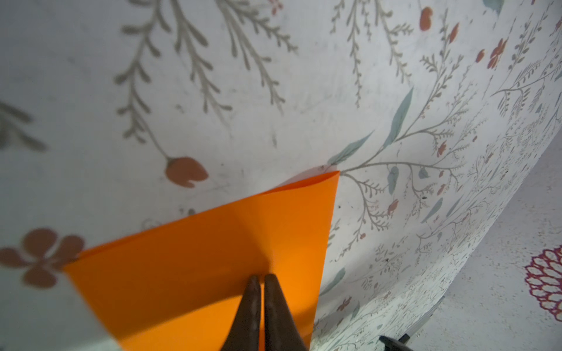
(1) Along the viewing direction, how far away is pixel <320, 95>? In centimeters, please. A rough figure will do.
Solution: around 7 centimeters
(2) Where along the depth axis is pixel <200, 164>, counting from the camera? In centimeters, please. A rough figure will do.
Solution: around 6 centimeters
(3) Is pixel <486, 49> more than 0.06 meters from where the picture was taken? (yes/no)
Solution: yes
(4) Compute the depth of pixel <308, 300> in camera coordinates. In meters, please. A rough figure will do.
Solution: around 0.13 meters
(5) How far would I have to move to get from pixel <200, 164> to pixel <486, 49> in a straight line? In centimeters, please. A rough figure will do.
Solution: around 17 centimeters
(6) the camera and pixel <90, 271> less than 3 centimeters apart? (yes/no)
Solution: no
